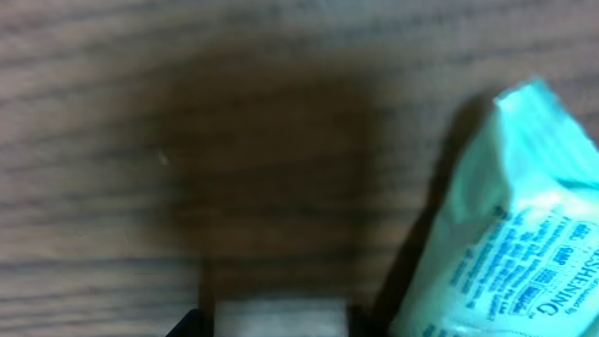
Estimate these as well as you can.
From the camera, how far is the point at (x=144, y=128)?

8.9 centimeters.

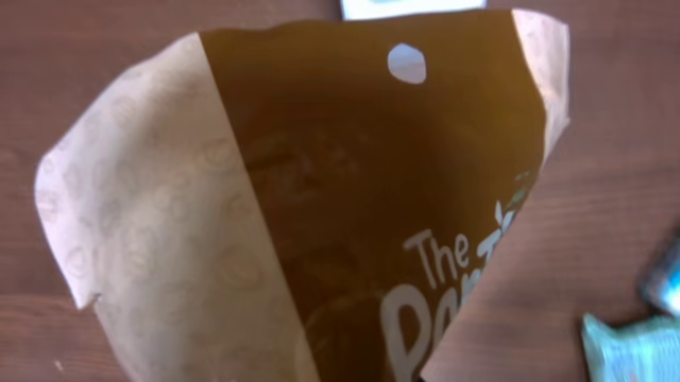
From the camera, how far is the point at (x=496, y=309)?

28.1 centimeters.

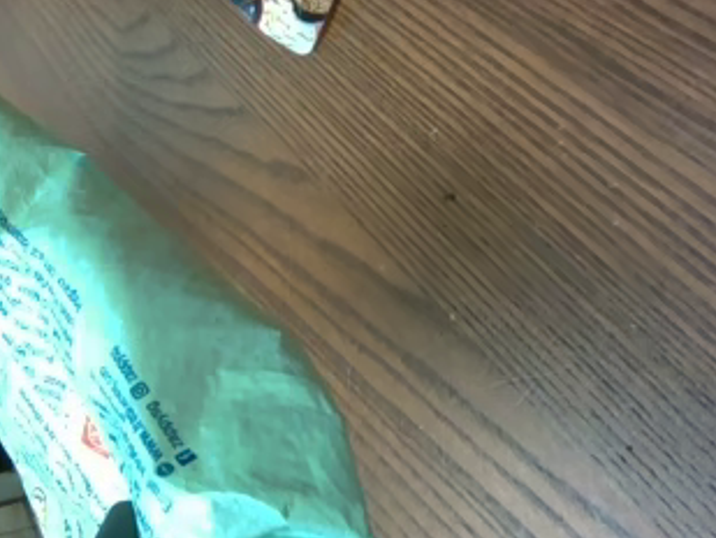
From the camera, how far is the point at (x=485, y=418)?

24.4 centimeters.

